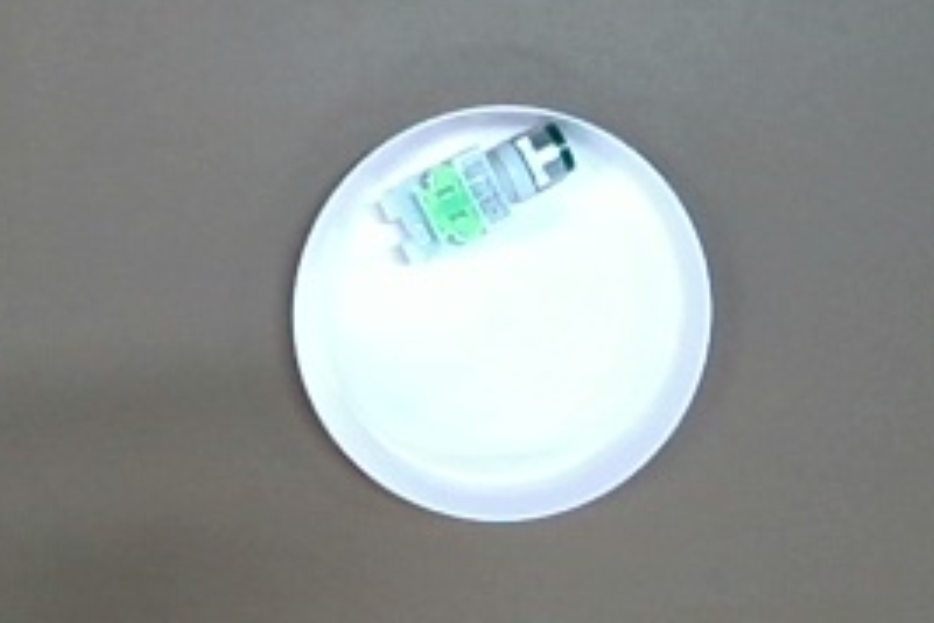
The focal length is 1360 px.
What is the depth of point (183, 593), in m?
0.629
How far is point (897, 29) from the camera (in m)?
0.599
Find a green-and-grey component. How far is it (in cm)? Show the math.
Pixel: (463, 197)
Opposite edges: (399, 231), (568, 147)
Apparent span = sqrt((568 - 399)^2 + (231 - 147)^2) = 189 px
Actual span ≈ 8.1 cm
Distance from the camera = focal length * actual span / apparent span = 1360 * 8.1 / 189 = 58.3 cm
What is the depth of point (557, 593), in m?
0.625
